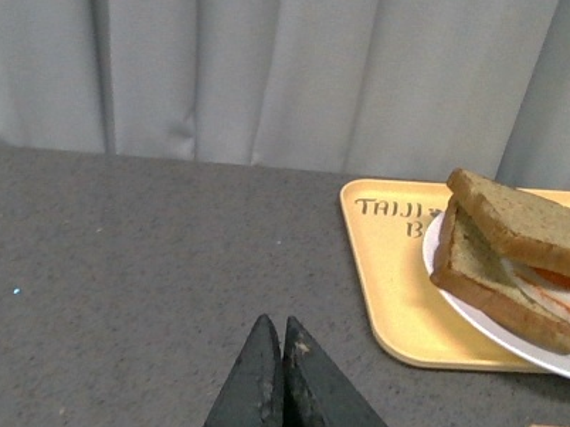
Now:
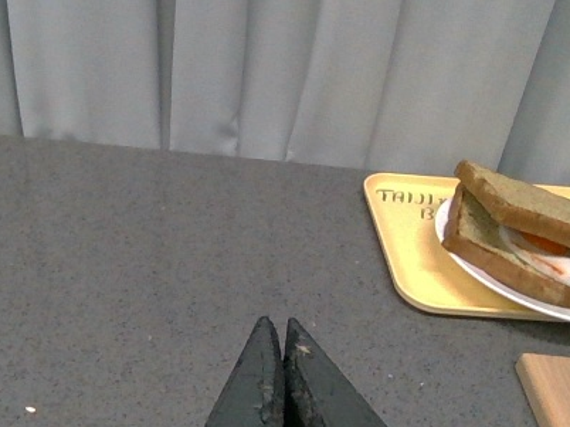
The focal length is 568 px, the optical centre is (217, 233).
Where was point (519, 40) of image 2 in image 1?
[524, 22]
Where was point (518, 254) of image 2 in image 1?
[523, 290]
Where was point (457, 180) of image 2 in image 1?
[450, 191]
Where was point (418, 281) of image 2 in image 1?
[401, 323]
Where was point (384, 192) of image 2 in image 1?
[365, 202]
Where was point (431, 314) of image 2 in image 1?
[416, 367]
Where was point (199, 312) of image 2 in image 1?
[126, 373]
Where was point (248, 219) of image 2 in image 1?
[201, 241]
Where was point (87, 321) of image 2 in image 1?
out of view
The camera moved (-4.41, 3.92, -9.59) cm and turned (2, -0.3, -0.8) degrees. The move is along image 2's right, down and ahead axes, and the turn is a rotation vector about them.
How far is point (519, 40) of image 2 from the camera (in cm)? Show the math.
Match in image 1: (524, 22)
Lens distortion: small
Corrected for the turn = (524, 22) rotated by (-2, 0.3, 0.8) degrees = (527, 48)
Shift in x = 527 - 519 = 8 px, too small to triangulate
Estimated depth: about 58.6 cm
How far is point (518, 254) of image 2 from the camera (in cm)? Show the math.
Match in image 1: (523, 290)
Lens distortion: small
Corrected for the turn = (523, 290) rotated by (-2, 0.3, 0.8) degrees = (527, 315)
Shift in y = 315 - 254 = 61 px
Pixels from centre = 315 - 233 = 82 px
Depth = (focal length * move down - pixels from centre * move ahead) / shift = (568 * 3.92 - 82 * (-9.59)) / 61 = (2226.56 - (-786.38)) / 61 = 3012.94 / 61 = 49.4 cm
